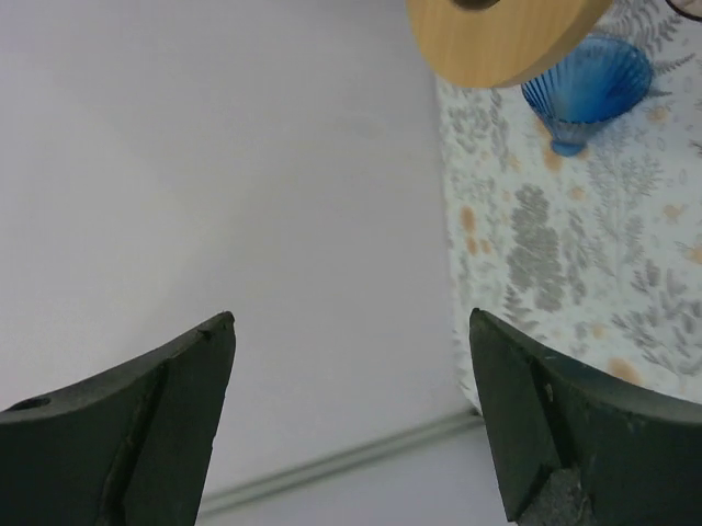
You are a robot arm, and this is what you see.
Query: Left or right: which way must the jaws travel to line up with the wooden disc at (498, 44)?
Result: right
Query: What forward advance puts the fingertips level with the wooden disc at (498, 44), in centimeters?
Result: 8.7
